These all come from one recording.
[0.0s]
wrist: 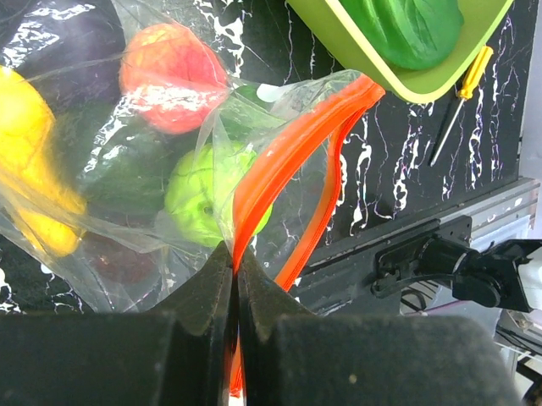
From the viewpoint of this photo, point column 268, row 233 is 0.40 m away.
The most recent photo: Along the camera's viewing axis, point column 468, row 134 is 0.54 m out.
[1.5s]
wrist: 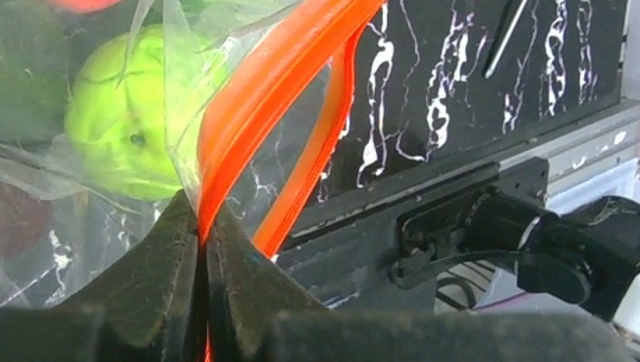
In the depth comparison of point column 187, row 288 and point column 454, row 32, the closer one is point column 187, row 288.
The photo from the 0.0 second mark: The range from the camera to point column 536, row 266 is 0.41 m.
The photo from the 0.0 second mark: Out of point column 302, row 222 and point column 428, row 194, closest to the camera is point column 302, row 222.
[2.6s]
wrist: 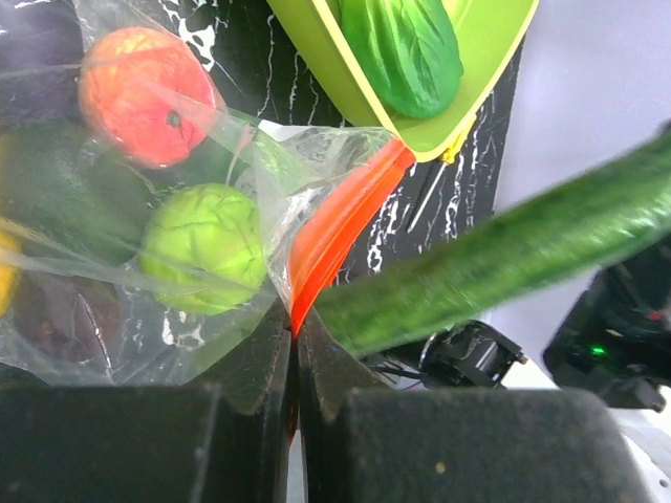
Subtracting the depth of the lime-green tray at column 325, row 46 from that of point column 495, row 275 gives -0.16 m.
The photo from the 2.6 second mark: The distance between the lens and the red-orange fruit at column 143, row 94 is 0.23 m.
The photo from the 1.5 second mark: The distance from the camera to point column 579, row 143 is 0.67 m.
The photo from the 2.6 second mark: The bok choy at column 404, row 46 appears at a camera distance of 0.37 m.
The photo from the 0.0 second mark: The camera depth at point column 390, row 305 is 0.55 m.
